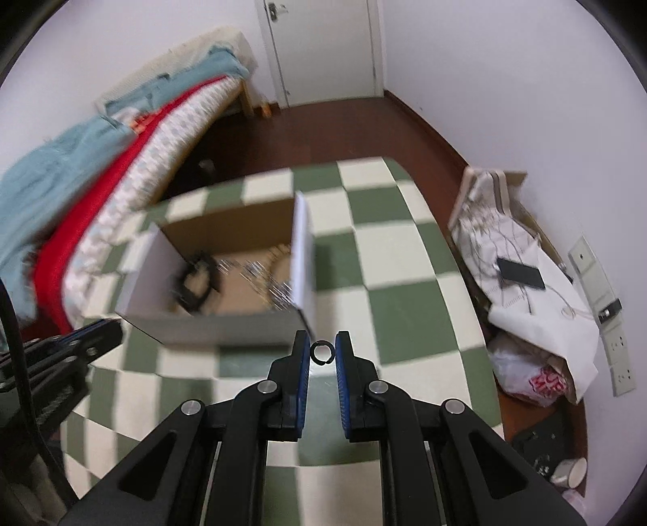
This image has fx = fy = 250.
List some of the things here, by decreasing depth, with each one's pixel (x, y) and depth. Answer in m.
- black smartphone: [510, 271]; 0.479 m
- black bracelet: [190, 302]; 0.237 m
- white cardboard box: [145, 300]; 0.217 m

